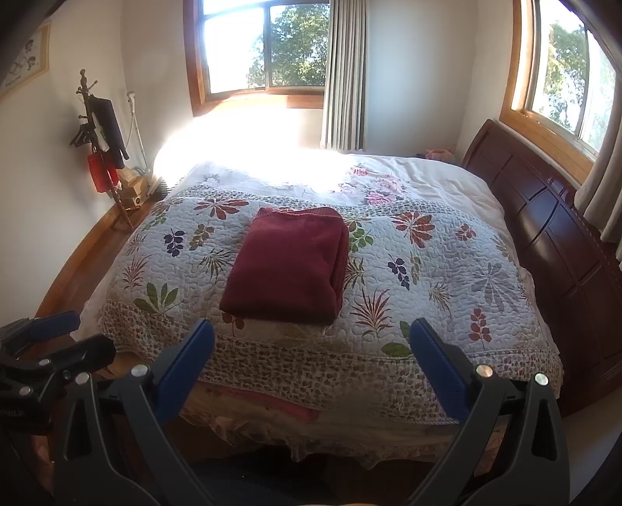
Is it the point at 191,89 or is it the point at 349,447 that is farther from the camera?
the point at 191,89

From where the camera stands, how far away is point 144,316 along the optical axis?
462 millimetres

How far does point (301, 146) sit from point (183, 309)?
6.570 ft

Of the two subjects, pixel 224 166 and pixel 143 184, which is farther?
pixel 143 184

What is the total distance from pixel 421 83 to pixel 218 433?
2.565m

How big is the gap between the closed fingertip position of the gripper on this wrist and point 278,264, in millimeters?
332

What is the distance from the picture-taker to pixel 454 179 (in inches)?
43.50

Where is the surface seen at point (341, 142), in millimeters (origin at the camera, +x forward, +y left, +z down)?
(1938, -254, -988)

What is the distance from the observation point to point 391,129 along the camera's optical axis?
1841mm

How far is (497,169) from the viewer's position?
106.5 cm

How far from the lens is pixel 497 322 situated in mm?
436

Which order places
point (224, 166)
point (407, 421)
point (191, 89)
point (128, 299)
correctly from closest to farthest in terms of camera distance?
point (407, 421) → point (128, 299) → point (224, 166) → point (191, 89)

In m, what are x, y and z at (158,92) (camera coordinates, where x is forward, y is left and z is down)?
(1.710, 1.672, -1.757)

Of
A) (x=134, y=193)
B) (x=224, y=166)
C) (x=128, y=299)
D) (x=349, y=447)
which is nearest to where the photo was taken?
(x=128, y=299)

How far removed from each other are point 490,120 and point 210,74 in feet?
8.418

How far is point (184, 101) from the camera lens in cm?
183.8

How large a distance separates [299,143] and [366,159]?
94.7 centimetres

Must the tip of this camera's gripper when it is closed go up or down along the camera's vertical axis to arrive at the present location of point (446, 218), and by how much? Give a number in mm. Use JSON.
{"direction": "up", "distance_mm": 155}

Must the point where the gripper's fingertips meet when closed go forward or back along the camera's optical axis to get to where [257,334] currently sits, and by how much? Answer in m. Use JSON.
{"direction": "forward", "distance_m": 0.305}

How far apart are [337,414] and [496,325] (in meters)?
0.432

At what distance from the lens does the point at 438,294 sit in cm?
55.8

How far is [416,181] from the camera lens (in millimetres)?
1193

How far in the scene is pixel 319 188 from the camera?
3.950ft

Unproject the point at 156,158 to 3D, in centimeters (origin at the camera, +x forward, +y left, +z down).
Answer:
(212.9, 177.3, -109.6)

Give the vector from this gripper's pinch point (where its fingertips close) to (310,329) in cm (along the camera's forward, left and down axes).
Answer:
(29.6, 0.4, 10.2)

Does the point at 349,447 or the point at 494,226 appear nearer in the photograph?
the point at 349,447

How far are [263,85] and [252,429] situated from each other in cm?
254.6
